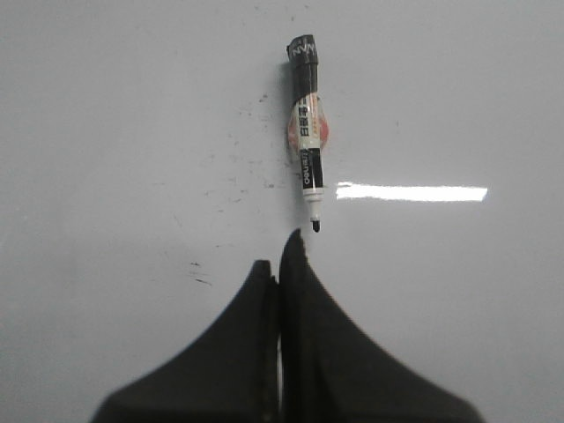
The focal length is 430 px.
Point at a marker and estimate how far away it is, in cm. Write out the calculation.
Pixel: (307, 142)
Opposite edges: (307, 34), (307, 202)
Size in the image = 202 − 34 = 168 px
Actual size ≈ 11.6 cm
Depth = focal length × actual size / size in the image = 430 × 11.6 / 168 = 29.7 cm
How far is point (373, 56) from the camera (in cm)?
32.5
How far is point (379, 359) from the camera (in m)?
0.073
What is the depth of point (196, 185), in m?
0.327
